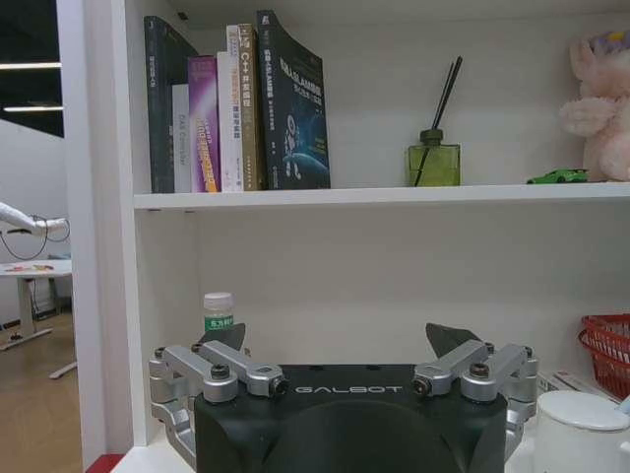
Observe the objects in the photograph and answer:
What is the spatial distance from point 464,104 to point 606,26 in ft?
0.92

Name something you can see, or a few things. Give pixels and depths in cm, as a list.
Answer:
- tiny green toy car [558, 176]: 50.6 cm

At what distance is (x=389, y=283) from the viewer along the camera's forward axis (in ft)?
2.41

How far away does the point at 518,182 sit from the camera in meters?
0.61

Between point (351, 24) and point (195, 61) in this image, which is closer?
point (195, 61)

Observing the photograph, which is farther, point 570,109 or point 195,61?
point 570,109

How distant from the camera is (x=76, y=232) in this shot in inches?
24.13

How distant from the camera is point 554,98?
0.70 m

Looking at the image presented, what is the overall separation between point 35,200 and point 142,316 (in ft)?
15.74

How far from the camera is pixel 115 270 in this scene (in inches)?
30.05

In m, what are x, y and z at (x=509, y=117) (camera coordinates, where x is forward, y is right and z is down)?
(0.707, 0.355, -0.231)

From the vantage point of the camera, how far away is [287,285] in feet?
2.44

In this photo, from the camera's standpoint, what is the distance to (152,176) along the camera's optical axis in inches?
21.99

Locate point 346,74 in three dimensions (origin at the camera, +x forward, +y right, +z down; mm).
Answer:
(713, 57, -312)

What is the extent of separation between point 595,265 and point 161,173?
774 millimetres

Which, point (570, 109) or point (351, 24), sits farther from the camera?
point (351, 24)

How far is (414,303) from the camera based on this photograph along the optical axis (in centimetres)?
73.4

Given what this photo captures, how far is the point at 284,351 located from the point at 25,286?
3.67 metres
